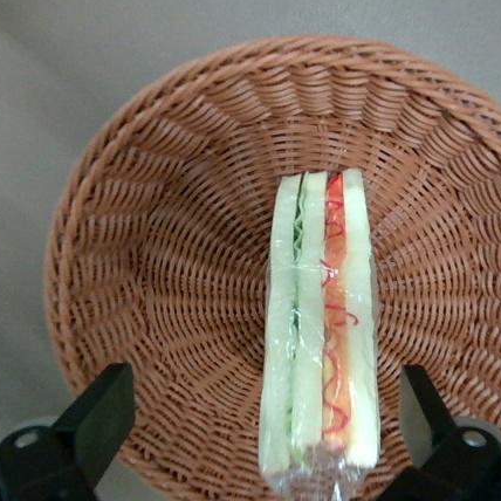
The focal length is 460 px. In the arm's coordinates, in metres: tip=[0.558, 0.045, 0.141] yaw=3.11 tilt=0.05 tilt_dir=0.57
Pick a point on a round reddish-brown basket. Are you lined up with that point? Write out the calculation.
Round reddish-brown basket: at (156, 260)
Where the gripper would land: (281, 320)
Offset right in the picture ~ -0.087 m
Offset up in the picture ~ 0.006 m
Picture right, in the arm's axes = (cos(yaw), sin(yaw)) = (cos(3.11), sin(3.11)) = (-1.000, 0.032)
Picture up, in the arm's axes = (-sin(yaw), cos(yaw)) = (-0.032, -1.000)
Move = offset right * picture right + offset up * picture up = -0.087 * (-1.000, 0.032) + 0.006 * (-0.032, -1.000) = (0.087, -0.009) m
New position = tip + move = (0.558, 0.045) + (0.087, -0.009) = (0.645, 0.036) m
Distance to move = sqrt(0.087**2 + (-0.009)**2) = 0.087 m
Lined up (within 0.02 m)? 0.087 >= 0.02, so no
